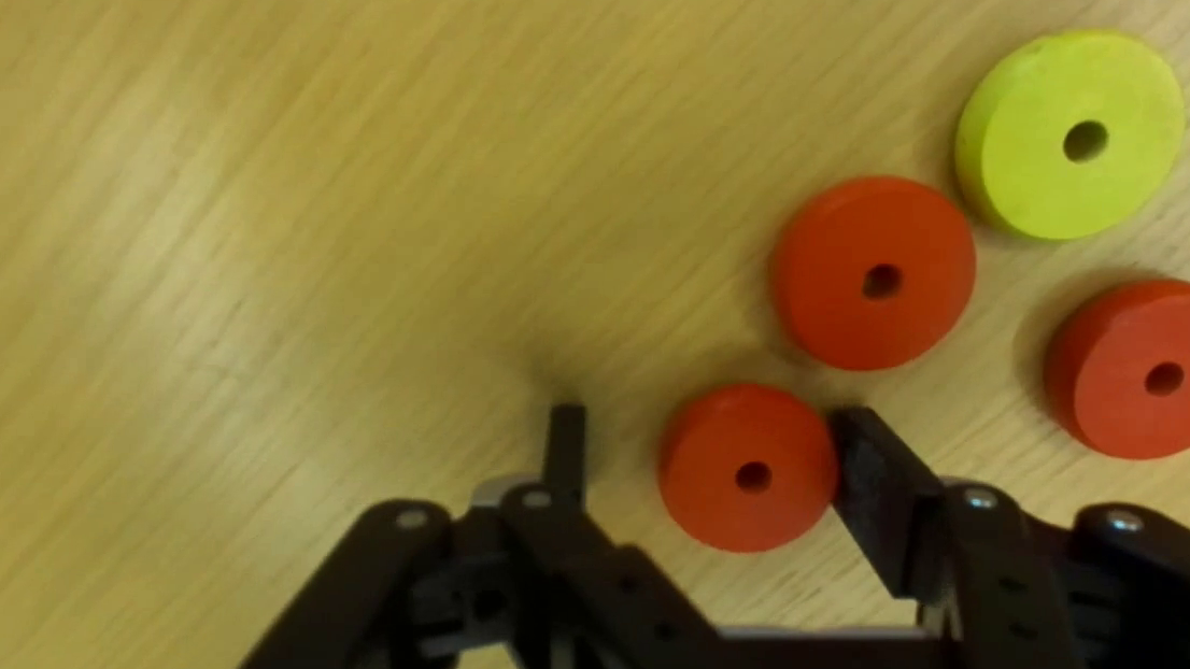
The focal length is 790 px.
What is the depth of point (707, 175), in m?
0.15
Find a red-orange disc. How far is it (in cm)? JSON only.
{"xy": [1153, 350], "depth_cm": 15.1}
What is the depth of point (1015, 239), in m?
0.15
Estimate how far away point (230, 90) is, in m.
0.14
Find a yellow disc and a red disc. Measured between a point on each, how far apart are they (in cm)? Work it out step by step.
Yellow disc: pixel (1072, 122), depth ~ 13.6 cm
Red disc: pixel (747, 463), depth ~ 16.2 cm
Offset across the image ~ 8.0 cm
Depth offset = 16.2 - 13.6 = 2.6 cm
Straight-line distance = sqrt(offset across the image**2 + depth offset**2) = sqrt(8.0**2 + 2.6**2) = 8.4 cm
